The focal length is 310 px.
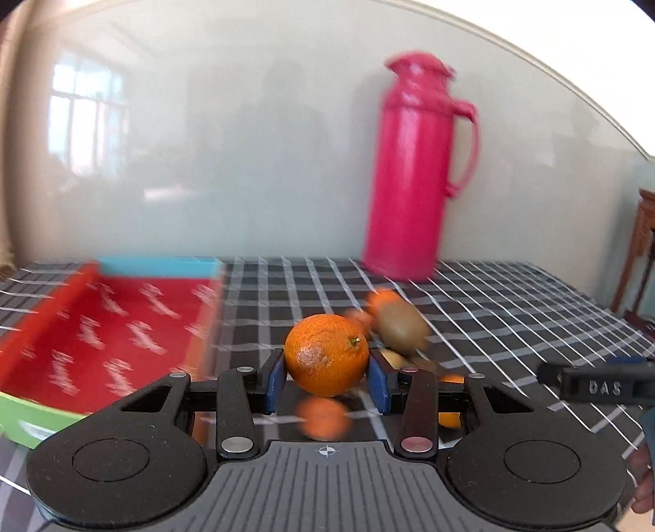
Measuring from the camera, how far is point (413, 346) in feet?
0.903

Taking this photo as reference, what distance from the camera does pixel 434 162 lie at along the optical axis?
422 millimetres

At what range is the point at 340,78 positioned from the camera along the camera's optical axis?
1.482 feet

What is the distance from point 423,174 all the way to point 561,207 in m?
0.543

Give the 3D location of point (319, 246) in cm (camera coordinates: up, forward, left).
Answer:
(6.5, 56.1, 1.5)

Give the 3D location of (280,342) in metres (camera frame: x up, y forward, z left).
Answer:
(-0.059, 0.297, 0.047)

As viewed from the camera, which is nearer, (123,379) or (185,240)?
(123,379)

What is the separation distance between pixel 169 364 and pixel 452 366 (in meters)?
0.265

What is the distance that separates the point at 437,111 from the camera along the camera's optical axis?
0.389 meters

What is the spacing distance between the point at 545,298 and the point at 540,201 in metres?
0.320

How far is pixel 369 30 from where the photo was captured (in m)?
0.418

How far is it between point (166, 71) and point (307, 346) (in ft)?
1.781

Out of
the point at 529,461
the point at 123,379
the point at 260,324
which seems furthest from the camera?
the point at 260,324

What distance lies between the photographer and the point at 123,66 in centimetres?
35.3

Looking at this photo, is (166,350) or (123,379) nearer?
(123,379)

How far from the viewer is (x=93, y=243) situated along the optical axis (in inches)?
18.22

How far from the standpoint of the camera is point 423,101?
385mm
